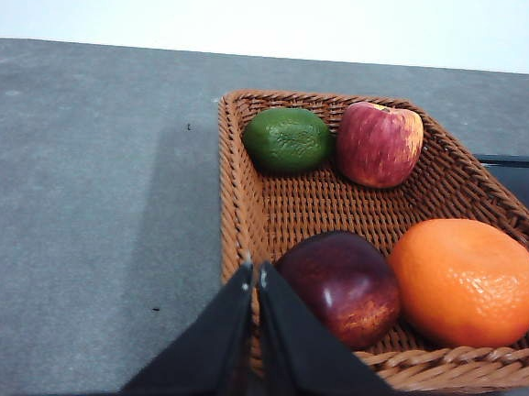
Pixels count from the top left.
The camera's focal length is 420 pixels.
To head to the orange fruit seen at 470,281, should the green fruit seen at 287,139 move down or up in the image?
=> down
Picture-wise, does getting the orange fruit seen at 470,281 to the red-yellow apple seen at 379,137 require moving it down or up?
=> up
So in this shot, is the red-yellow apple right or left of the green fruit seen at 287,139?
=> right
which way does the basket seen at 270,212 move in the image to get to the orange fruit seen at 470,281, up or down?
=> down
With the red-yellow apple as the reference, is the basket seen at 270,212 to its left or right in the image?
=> left
